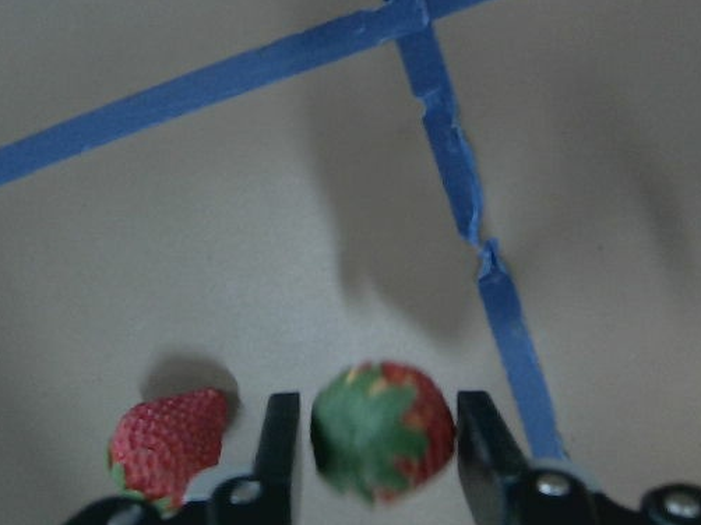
How far apart are the jaw tips and the red strawberry at x=380, y=419?
about 0.022 metres
